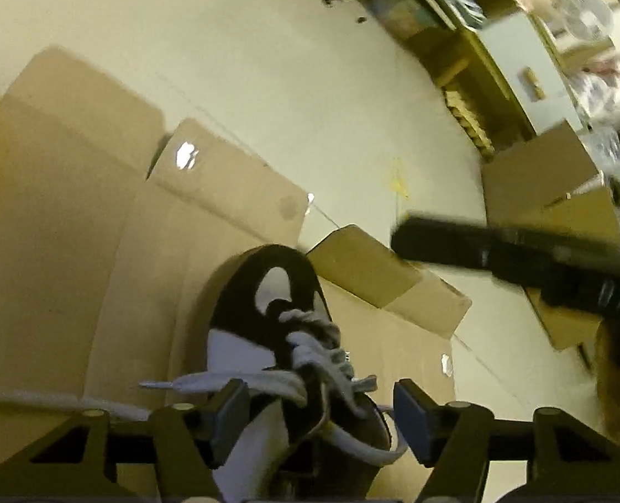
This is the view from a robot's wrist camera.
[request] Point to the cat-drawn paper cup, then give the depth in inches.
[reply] Not in view
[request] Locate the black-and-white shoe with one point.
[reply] (x=277, y=339)
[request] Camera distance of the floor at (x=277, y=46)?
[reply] 21.4 inches
